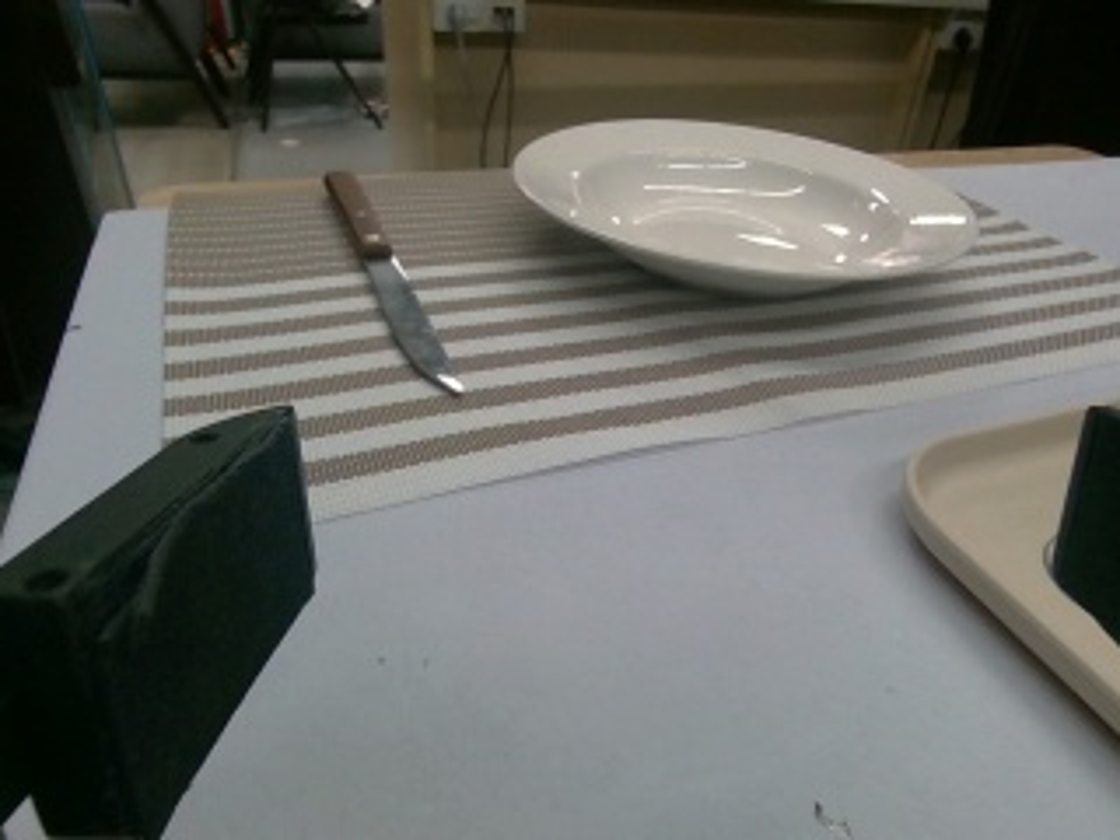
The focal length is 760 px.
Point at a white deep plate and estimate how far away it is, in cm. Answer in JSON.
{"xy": [743, 197], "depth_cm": 40.5}
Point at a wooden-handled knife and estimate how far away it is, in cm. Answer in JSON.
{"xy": [393, 285], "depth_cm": 30.3}
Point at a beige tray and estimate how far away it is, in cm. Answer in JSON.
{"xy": [995, 491], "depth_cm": 22.7}
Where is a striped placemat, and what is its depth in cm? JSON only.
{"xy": [614, 362], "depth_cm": 27.5}
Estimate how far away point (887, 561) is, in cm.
20.2
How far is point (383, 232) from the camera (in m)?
0.331
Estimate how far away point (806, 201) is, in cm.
39.9
